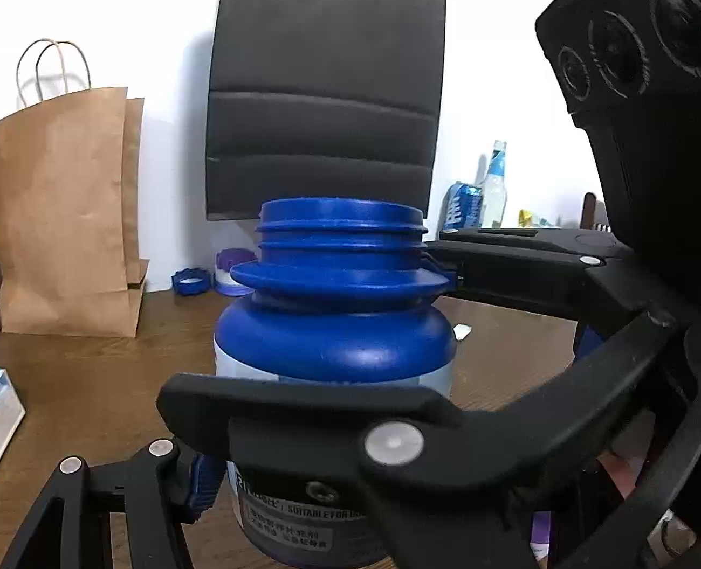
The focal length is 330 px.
[request] Along the viewing direction, how far away is the brown paper bag at pixel (67, 213)?
[reply] I'd estimate 9.2 in.
[request] Does the blue jar at pixel (331, 342) lie beyond 5 in of the camera? (yes/no)
[reply] No.
[request] Find which of the brown table at pixel (89, 385) and the black bag at pixel (326, 105) lies farther from the camera.
[reply] The black bag is deeper.
[request] Looking at this photo, would you say pixel (139, 296) is nearer to the camera than pixel (504, 167)? (yes/no)
[reply] Yes.
[request] What depth would a depth sensor at the camera report for pixel (508, 324)?
[reply] Roughly 17.6 in from the viewpoint.
[request] Tell me whether pixel (111, 332) is closer to the camera than pixel (406, 360). (yes/no)
[reply] No.
[request] What's the depth of pixel (311, 300) in this frame?
[reply] Around 2.5 in.
[request] So how far away from us is pixel (542, 361) in this picture?
[reply] It's about 14.4 in away.
